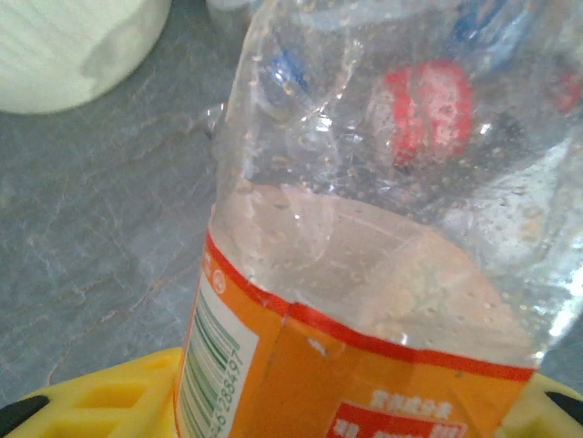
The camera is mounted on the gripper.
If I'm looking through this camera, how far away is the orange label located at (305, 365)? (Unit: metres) Maybe 0.037 m.
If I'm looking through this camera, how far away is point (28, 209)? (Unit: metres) Maybe 0.277 m.
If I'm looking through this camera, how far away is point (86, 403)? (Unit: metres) Maybe 0.069 m.
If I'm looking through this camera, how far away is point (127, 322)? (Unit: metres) Maybe 0.262 m.
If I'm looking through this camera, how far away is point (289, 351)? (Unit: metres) Maybe 0.037 m.
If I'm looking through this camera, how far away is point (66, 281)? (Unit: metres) Maybe 0.268 m.
